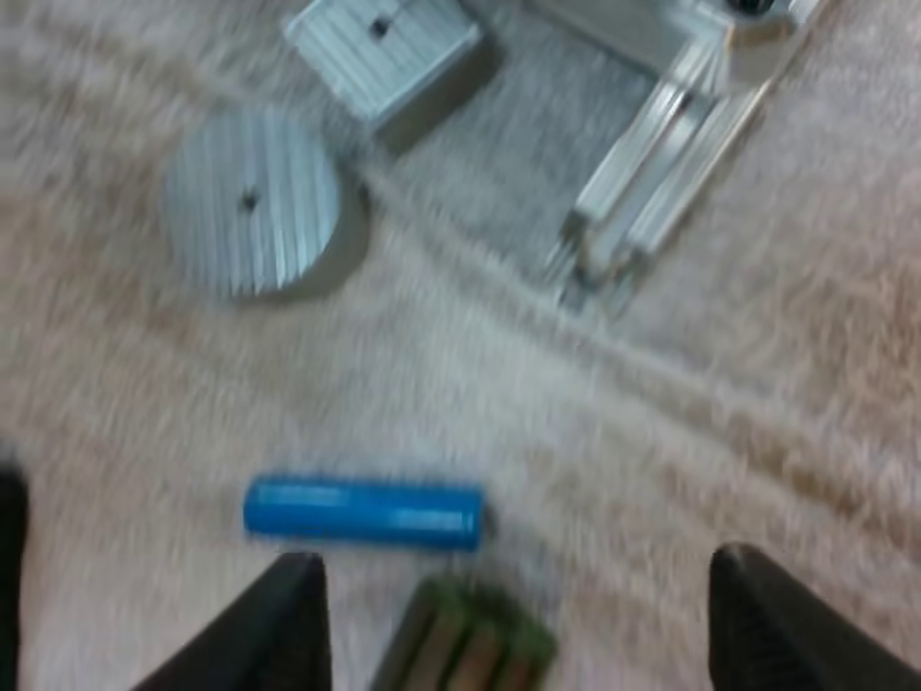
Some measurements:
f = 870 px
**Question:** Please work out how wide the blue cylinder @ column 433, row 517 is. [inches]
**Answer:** 0.6 in

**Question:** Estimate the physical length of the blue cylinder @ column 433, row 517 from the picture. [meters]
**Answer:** 0.065 m

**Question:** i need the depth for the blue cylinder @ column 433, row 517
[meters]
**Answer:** 0.233 m

